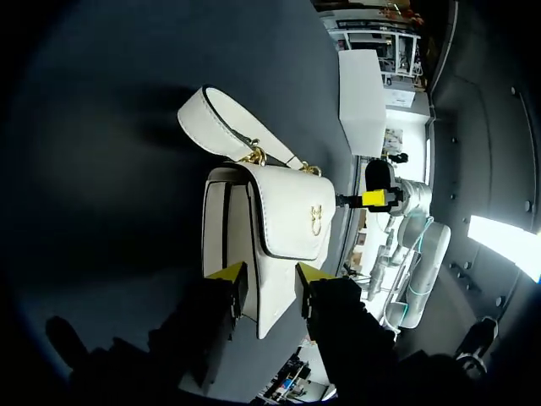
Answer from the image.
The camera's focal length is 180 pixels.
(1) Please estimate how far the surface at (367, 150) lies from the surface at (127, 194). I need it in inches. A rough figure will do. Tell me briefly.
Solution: Taking depth into account, the surface at (367, 150) and the surface at (127, 194) are 30 inches apart.
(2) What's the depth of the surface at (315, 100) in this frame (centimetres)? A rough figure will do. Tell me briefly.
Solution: The z-distance from the camera to the surface at (315, 100) is 30 centimetres.
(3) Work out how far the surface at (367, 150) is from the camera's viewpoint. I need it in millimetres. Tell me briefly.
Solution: The surface at (367, 150) is at a depth of 635 millimetres.
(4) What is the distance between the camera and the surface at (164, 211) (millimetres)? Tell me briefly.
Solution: From the viewpoint of this photo, the surface at (164, 211) is 104 millimetres away.
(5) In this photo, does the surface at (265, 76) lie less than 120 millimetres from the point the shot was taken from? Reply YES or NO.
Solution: NO
